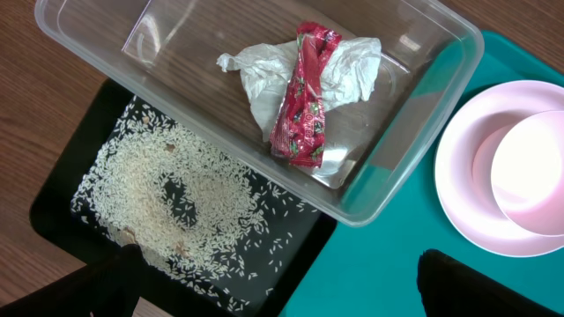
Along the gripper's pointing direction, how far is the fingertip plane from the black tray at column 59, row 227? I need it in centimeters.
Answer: Estimated 17.1 cm.
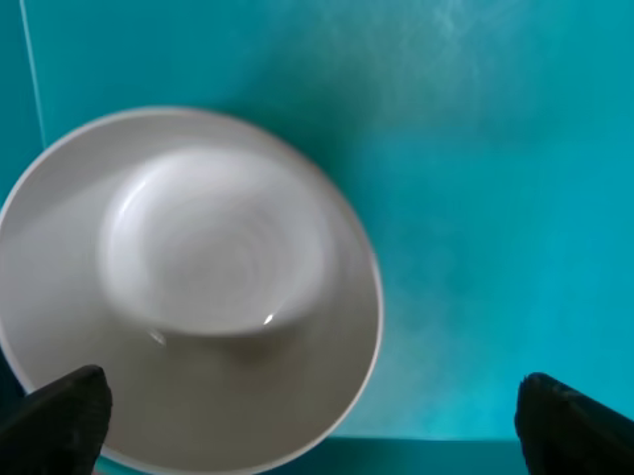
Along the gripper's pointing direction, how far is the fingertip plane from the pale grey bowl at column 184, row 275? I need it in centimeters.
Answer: Estimated 7.6 cm.
